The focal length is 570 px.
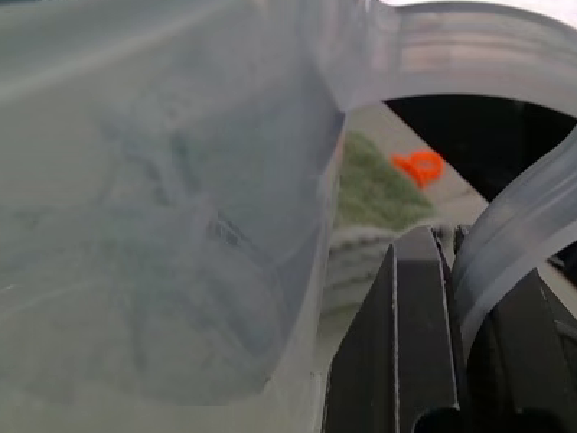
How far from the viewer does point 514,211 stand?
7.2 centimetres

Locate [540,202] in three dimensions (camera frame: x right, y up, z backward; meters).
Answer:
(0.032, 0.002, -0.070)

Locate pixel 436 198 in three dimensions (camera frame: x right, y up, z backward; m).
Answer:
(0.099, 0.012, -0.375)

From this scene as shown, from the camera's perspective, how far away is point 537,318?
0.066 metres

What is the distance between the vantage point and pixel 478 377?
6.6 centimetres

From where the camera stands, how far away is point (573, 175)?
6.8 centimetres

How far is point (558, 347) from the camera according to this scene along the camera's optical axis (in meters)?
0.063

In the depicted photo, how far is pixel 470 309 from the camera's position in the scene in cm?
7.0

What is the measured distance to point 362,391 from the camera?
2.50 inches

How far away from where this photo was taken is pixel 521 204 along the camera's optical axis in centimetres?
7.2

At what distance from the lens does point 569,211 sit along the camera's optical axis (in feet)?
0.225

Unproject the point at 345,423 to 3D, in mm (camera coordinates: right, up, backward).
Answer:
(6, -22, -63)

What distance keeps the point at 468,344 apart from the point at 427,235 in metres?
0.016
